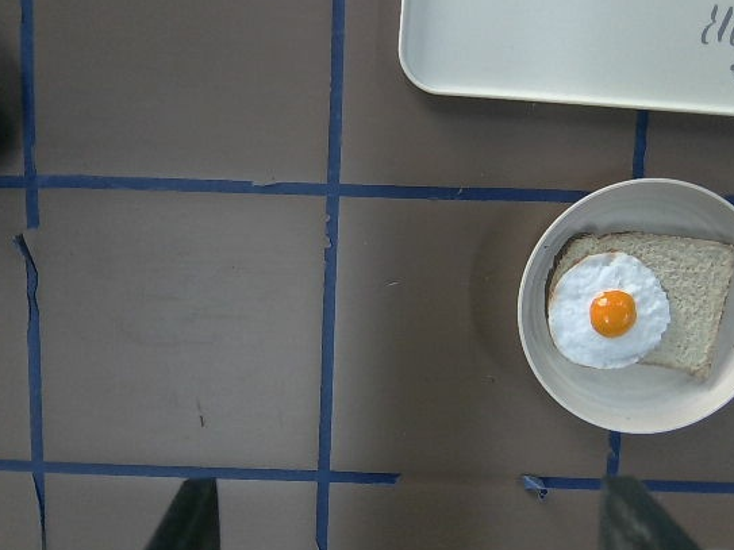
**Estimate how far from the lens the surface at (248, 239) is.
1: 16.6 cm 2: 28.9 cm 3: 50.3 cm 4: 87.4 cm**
3: 50.3 cm

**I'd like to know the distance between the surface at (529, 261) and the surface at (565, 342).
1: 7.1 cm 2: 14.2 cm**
1: 7.1 cm

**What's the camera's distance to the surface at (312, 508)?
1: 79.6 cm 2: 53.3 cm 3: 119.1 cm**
2: 53.3 cm

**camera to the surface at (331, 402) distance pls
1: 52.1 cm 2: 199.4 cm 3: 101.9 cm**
1: 52.1 cm

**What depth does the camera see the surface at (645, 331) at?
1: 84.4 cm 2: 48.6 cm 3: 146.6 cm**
2: 48.6 cm

